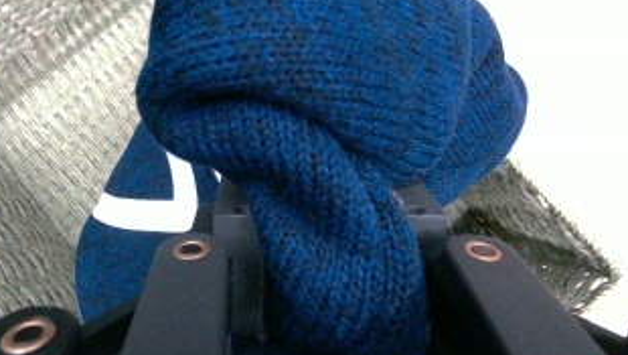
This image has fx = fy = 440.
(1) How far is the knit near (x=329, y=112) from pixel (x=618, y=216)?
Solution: approximately 360 mm
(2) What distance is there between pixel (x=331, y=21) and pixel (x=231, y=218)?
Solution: approximately 40 mm
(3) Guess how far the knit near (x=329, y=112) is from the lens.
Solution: approximately 77 mm
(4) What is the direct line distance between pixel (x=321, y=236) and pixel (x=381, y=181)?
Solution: approximately 15 mm
